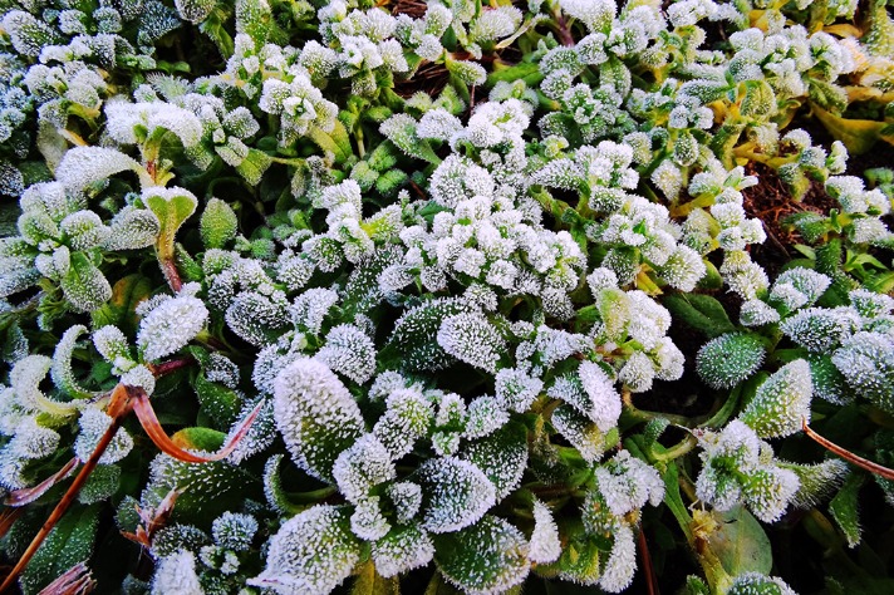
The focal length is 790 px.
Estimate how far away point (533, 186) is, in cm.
20.6
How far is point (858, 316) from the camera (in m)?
0.177
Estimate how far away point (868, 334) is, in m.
0.170
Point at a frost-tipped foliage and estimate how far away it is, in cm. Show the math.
Pixel: (781, 402)
Endpoints: (757, 434), (809, 365)
Apparent span = sqrt((809 - 757)^2 + (434 - 365)^2) = 86 px
True span ≈ 1.8 cm
Distance from the camera = focal length * true span / apparent span = 790 * 1.8 / 86 = 16.5 cm
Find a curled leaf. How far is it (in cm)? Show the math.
Pixel: (40, 487)
Endpoints: (6, 505), (78, 461)
Apparent span = sqrt((78 - 6)^2 + (505 - 461)^2) = 84 px
True span ≈ 1.7 cm
Distance from the camera = focal length * true span / apparent span = 790 * 1.7 / 84 = 16.0 cm
